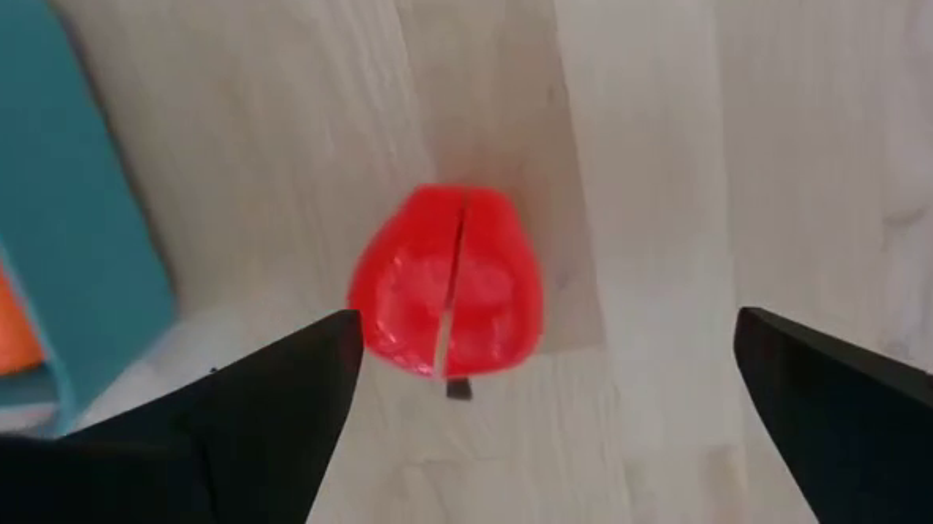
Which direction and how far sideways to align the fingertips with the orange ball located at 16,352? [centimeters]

17.7 cm to the left

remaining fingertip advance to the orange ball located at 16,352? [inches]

2.2 in

